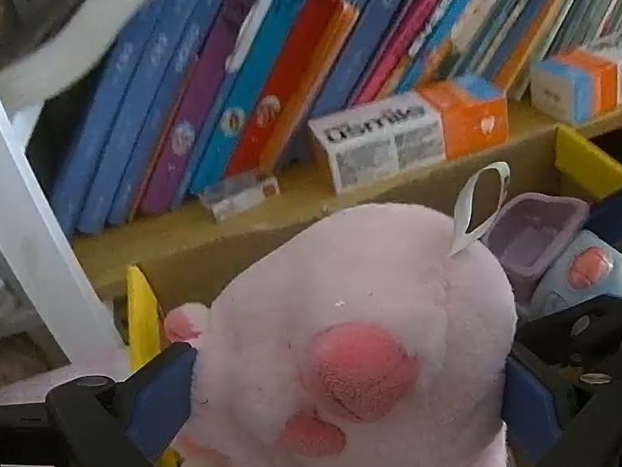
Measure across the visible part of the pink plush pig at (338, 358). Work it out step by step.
Actual size ≈ 6.7 cm
Edge pixels: (197, 349), (504, 369)
Size in pixels = √((504 - 197)² + (369 - 349)²) = 308 px
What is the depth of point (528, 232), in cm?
20.6
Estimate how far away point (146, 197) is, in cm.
44.2
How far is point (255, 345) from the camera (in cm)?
12.3
